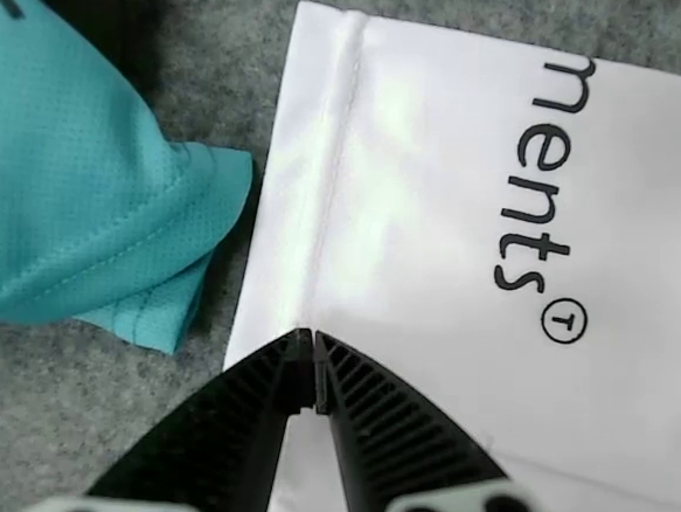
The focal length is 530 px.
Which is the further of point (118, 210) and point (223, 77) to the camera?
point (223, 77)

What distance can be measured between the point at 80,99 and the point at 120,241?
0.030m

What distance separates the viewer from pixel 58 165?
4.24 inches

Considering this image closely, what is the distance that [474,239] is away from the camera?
0.137 metres

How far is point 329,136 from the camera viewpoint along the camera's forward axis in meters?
0.138

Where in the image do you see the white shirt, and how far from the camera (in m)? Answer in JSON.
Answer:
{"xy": [440, 194], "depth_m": 0.138}

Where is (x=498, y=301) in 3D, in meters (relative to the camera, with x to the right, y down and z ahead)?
(0.040, 0.012, 0.137)

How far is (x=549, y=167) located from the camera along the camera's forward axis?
0.453 ft

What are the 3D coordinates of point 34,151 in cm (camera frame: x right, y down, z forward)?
(-6.1, -2.1, 10.6)

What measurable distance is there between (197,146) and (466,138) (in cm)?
6.8

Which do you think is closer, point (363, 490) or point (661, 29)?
point (363, 490)

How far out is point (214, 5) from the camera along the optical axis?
0.476ft

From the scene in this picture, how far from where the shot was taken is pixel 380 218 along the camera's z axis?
0.138 meters

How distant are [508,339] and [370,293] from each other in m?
0.037

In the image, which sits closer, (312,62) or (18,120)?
(18,120)

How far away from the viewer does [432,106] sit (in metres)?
0.140

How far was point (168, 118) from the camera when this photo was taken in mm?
145

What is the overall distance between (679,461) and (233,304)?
4.74 inches
